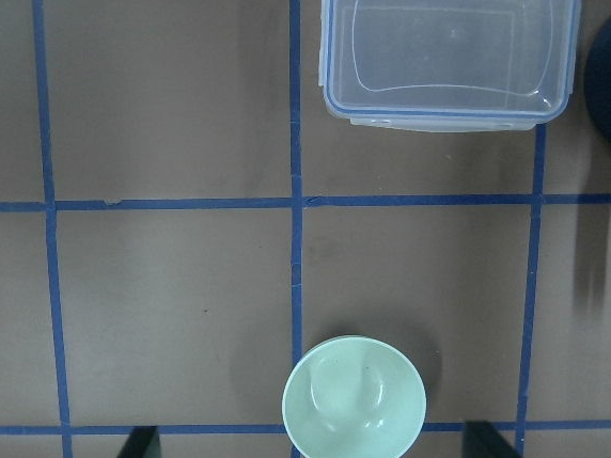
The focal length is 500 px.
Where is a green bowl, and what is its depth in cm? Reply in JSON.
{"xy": [353, 406], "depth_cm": 51.8}
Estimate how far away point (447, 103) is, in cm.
40.9
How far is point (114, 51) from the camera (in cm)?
47.3
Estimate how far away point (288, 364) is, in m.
0.517
